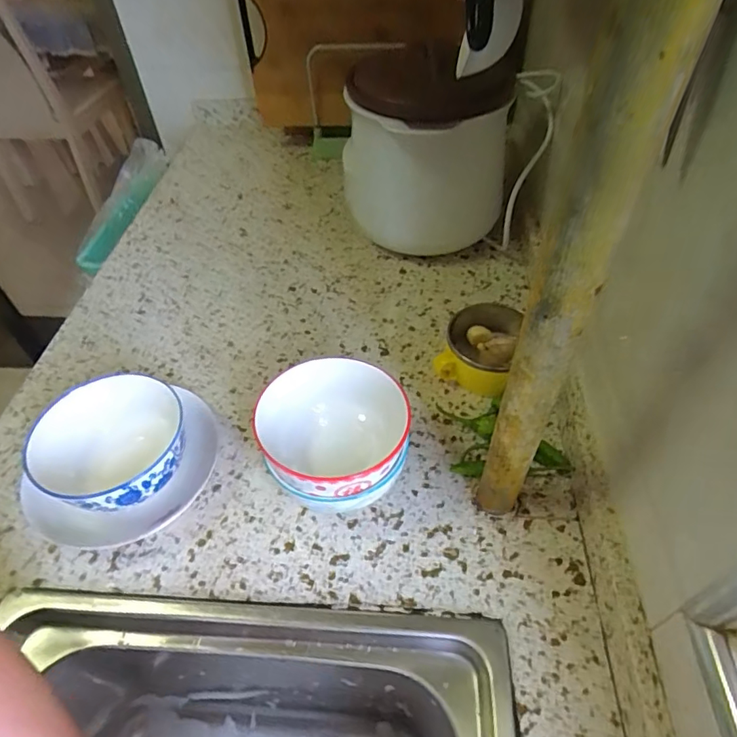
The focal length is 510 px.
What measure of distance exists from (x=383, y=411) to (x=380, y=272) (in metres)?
0.270

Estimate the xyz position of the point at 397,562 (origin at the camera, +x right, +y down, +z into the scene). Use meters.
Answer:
(0.024, 0.162, 0.424)

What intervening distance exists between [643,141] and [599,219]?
0.111 feet

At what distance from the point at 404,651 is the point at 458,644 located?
42mm

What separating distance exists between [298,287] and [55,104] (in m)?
1.835

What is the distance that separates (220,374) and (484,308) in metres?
0.303

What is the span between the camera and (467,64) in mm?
319

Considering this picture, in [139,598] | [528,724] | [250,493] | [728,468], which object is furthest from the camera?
[250,493]

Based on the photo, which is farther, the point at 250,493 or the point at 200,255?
the point at 200,255

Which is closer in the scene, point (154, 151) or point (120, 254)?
point (120, 254)

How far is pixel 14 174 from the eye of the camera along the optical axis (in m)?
2.223

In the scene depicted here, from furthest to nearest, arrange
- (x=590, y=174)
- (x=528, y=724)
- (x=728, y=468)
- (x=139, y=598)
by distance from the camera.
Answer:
1. (x=139, y=598)
2. (x=528, y=724)
3. (x=728, y=468)
4. (x=590, y=174)

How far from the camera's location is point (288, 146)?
0.921 m

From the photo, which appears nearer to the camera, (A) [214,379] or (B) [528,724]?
(B) [528,724]

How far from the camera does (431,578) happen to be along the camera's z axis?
1.360 feet

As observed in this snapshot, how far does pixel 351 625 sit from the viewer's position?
1.274ft

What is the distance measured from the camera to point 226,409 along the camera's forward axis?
21.11 inches

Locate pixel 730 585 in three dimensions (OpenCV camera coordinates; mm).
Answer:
(184, 110, 260)

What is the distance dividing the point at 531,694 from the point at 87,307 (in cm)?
63.9

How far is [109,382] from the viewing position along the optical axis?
1.541ft

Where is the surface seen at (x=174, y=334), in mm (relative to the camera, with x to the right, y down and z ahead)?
(-234, -41, 616)

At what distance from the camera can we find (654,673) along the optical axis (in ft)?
1.079

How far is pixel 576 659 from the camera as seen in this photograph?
1.220ft
